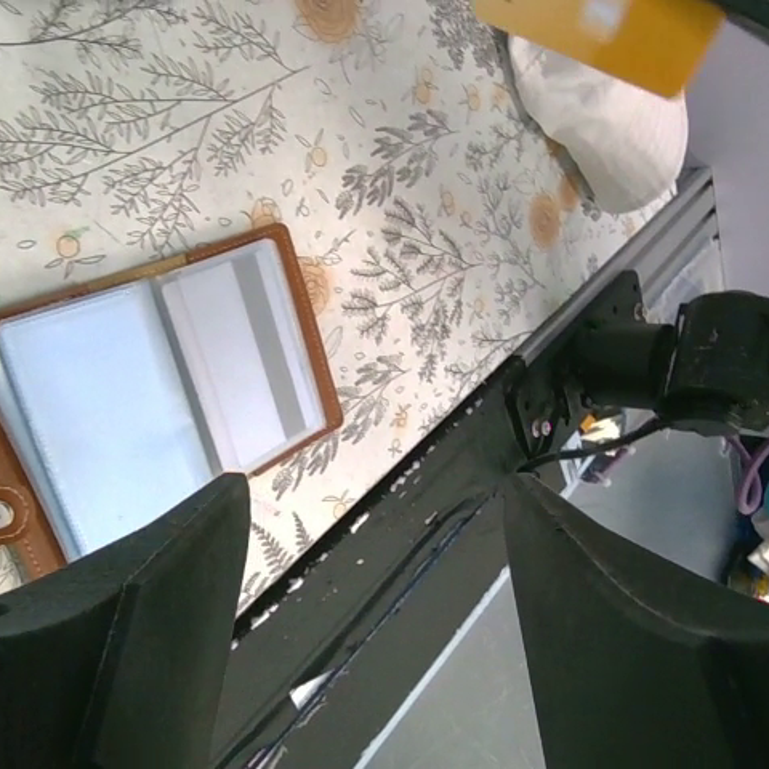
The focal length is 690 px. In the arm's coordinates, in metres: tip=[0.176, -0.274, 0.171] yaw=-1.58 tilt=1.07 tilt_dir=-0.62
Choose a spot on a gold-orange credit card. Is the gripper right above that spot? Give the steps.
Gold-orange credit card: pixel (638, 39)
Spot straight below the gripper: (85, 421)
Error right in the picture ≈ 0.033 m
Error up in the picture ≈ 0.090 m
Picture right, in the arm's axes = (cos(yaw), sin(yaw)) = (cos(-1.58), sin(-1.58)) = (-0.009, -1.000)
Picture up, in the arm's axes = (-sin(yaw), cos(yaw)) = (1.000, -0.009)
Move = error right * picture right + error up * picture up = 0.033 * (-0.009, -1.000) + 0.090 * (1.000, -0.009) = (0.090, -0.034) m
Target = tip + move = (0.176, -0.274) + (0.090, -0.034) = (0.266, -0.308) m
Length of the move = sqrt(0.090^2 + (-0.034)^2) = 0.096 m
Lined up (within 0.02 m)? 0.096 >= 0.02, so no
